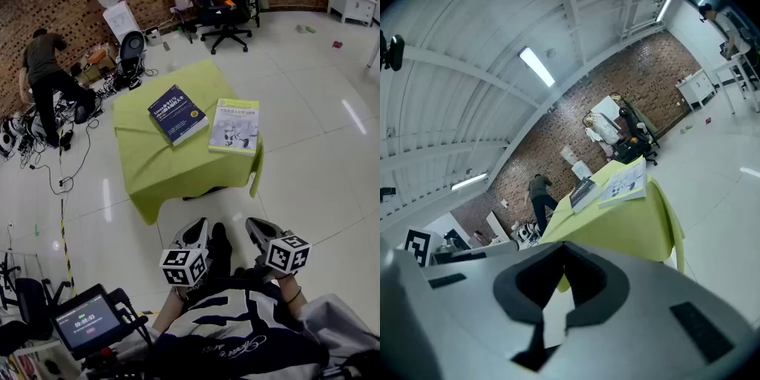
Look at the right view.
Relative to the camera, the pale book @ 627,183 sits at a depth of 39.9 cm.
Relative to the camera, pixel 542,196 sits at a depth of 198.8 cm.
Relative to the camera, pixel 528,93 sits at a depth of 210.5 cm.
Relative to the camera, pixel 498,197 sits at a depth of 406.7 cm.
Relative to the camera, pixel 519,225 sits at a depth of 422.2 cm.
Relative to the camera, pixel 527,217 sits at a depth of 410.8 cm.
